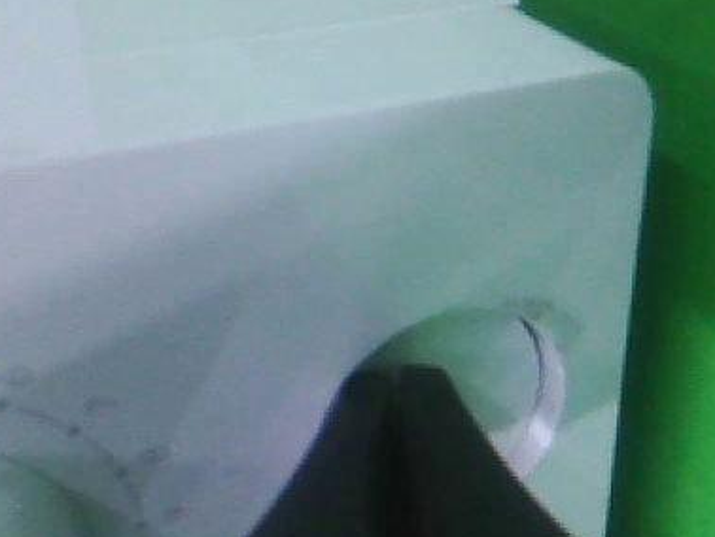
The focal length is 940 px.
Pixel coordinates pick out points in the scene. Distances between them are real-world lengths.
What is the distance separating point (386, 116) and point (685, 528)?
9.0 cm

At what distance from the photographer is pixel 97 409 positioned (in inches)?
3.94

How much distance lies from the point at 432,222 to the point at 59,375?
0.043m

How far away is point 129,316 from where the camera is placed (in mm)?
97

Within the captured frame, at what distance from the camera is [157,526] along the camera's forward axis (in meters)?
0.109

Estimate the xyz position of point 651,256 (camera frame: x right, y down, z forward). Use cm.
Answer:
(4.5, -0.2, 14.3)

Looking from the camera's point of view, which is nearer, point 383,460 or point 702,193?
point 383,460

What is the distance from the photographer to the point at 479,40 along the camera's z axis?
120 mm

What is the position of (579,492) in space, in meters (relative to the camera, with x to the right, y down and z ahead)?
(0.032, 0.032, 0.138)

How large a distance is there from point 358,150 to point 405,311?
2.1cm

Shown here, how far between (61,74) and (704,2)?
0.272ft

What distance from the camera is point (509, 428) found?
126 mm

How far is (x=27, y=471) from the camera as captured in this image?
0.099 metres

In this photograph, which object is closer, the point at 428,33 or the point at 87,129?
the point at 87,129

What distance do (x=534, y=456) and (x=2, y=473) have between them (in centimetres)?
6.7

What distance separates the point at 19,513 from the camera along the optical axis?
0.095 metres

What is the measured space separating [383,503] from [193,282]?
0.096 ft

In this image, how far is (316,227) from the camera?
102 millimetres

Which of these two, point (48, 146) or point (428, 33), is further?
point (428, 33)

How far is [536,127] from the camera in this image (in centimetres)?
10.8

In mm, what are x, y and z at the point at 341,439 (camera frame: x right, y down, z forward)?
(-2, 17, 97)
